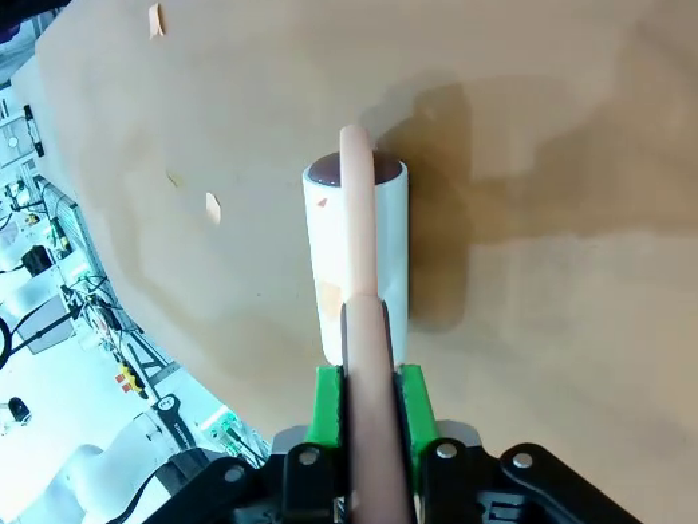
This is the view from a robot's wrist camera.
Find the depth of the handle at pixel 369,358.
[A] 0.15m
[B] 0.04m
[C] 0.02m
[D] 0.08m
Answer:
A
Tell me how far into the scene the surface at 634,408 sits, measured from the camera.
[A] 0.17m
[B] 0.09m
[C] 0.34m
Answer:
A
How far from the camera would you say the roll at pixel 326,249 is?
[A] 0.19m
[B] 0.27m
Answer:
A
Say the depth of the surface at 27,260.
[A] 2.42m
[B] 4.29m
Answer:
A
